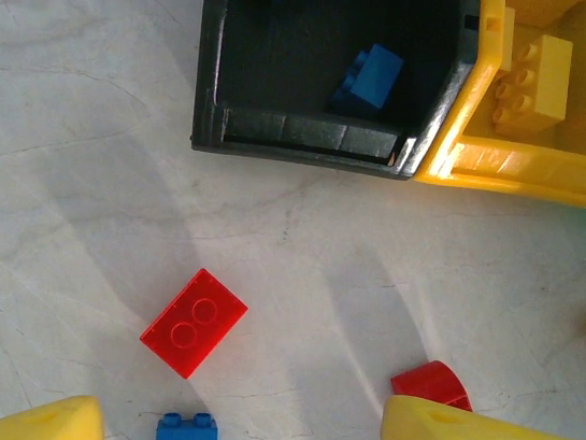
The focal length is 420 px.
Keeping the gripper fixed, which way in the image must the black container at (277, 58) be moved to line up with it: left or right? left
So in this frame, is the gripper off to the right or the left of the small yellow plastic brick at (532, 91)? left
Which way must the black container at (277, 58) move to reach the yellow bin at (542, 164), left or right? right
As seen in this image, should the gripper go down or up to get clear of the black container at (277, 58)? down
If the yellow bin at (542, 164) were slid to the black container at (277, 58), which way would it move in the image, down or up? up
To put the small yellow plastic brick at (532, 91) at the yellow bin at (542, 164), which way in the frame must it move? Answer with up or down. down
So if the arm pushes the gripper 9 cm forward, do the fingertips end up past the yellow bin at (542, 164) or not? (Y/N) N.
